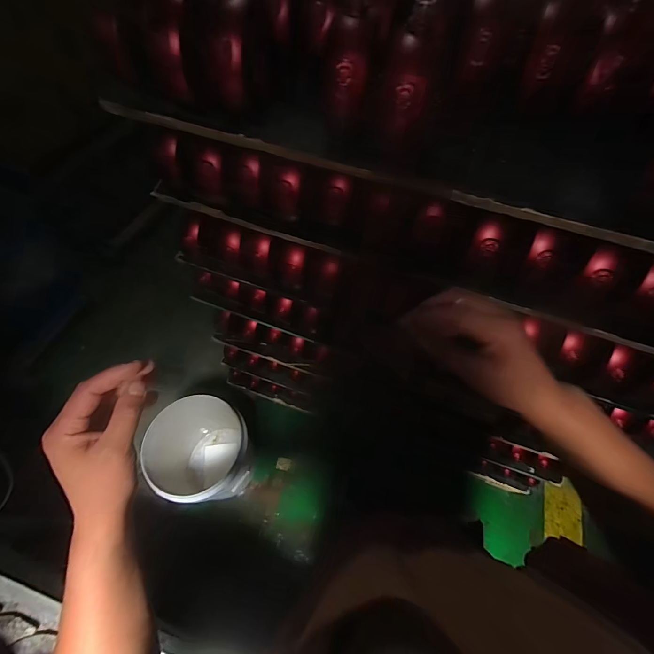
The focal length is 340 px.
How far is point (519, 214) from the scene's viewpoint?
435mm

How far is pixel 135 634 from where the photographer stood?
300 mm

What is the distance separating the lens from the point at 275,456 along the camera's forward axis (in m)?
1.359

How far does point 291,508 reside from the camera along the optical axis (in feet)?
4.144

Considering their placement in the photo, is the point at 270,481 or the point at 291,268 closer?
the point at 291,268

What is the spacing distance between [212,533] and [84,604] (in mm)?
1194

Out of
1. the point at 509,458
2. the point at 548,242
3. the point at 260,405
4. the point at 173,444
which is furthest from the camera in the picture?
the point at 260,405

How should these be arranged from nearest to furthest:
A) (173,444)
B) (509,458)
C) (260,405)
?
(509,458)
(173,444)
(260,405)

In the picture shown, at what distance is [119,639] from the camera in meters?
0.288

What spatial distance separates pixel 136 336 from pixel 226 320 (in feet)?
2.907

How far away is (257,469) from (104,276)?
50.60 inches

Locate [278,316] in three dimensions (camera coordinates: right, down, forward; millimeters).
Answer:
(-127, -26, 893)

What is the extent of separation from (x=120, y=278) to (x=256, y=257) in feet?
4.768

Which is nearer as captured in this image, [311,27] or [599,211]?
[599,211]

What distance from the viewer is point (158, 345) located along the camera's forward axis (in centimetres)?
168.6

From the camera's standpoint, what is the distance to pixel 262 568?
130.1 centimetres

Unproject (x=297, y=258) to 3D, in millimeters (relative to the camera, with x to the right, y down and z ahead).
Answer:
(-61, -143, 712)

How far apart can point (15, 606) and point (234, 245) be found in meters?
0.744

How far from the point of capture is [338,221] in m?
0.625

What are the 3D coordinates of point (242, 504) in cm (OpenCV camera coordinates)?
(-32.9, 68.9, 132.6)

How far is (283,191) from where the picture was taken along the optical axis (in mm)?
559

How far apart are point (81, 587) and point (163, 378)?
1.502 metres

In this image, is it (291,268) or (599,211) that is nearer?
(599,211)
